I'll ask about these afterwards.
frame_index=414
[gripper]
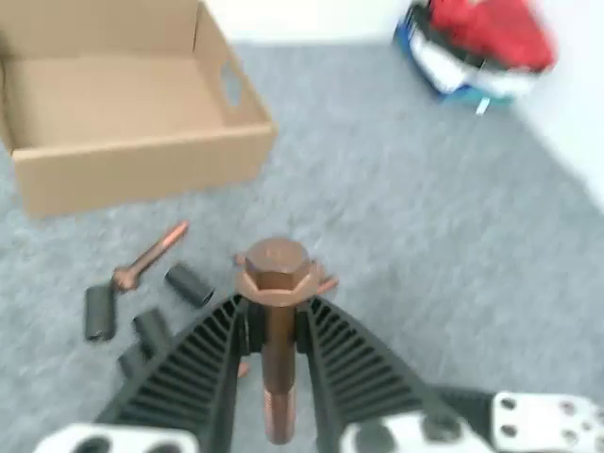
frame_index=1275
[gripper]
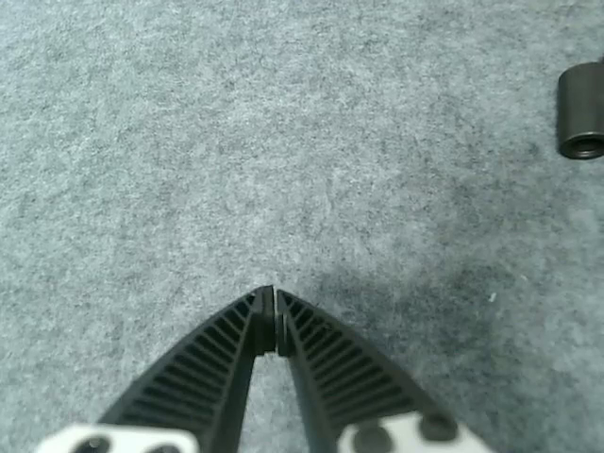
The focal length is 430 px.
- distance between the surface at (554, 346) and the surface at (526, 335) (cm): 1
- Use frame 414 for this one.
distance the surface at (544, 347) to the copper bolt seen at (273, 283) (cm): 39
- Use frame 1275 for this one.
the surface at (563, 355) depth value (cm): 16
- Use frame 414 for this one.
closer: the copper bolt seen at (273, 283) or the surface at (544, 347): copper bolt seen at (273, 283)
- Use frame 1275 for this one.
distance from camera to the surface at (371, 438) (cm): 8
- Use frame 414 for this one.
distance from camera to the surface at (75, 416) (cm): 22
